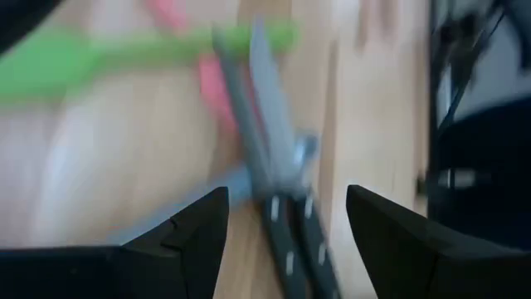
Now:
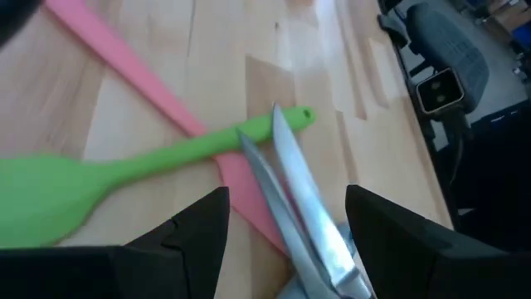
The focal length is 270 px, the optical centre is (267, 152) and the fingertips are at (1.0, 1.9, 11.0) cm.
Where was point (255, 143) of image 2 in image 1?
[236, 50]
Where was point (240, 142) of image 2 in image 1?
[220, 46]
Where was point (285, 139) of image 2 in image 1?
[261, 59]
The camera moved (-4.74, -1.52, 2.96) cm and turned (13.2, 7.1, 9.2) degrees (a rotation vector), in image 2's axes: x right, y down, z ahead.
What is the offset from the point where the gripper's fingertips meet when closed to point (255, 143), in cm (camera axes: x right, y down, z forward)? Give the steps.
In image 1: (236, 50)
Lens distortion: small
Corrected for the turn = (236, 50) rotated by (-13.2, -7.1, -9.2) degrees = (193, 123)
Disparity in x = 193 - 255 = -62 px
Pixels from centre = 193 - 267 = -74 px
Depth = (focal length * move right - pixels from centre * move ahead) / disparity = (270 * (-4.74) - (-74) * 2.96) / (-62) = (-1279.8 - (-219.04)) / (-62) = -1060.76 / (-62) = 17.1 cm
Right of the camera = (x - centre x) * depth / focal length = (255 - 267) * 17.1 / 270 = -0.8 cm
Down from the camera = (y - centre y) * depth / focal length = (143 - 152) * 17.1 / 270 = -0.6 cm
Offset = (right, down, depth) - fingertips = (-0.8, -0.6, 17.1) - (1.0, 1.9, 11.0) = (-1.8, -2.5, 6.1) cm
If I closed now, would that point be between the fingertips? no
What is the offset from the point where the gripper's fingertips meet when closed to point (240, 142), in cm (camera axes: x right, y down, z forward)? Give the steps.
In image 1: (220, 46)
Lens distortion: small
Corrected for the turn = (220, 46) rotated by (-13.2, -7.1, -9.2) degrees = (177, 122)
Disparity in x = 177 - 240 = -63 px
Pixels from centre = 177 - 267 = -90 px
Depth = (focal length * move right - pixels from centre * move ahead) / disparity = (270 * (-4.74) - (-90) * 2.96) / (-63) = (-1279.8 - (-266.4)) / (-63) = -1013.4 / (-63) = 16.1 cm
Right of the camera = (x - centre x) * depth / focal length = (240 - 267) * 16.1 / 270 = -1.6 cm
Down from the camera = (y - centre y) * depth / focal length = (142 - 152) * 16.1 / 270 = -0.6 cm
Offset = (right, down, depth) - fingertips = (-1.6, -0.6, 16.1) - (1.0, 1.9, 11.0) = (-2.6, -2.5, 5.1) cm
If I closed now, would that point be between the fingertips? no
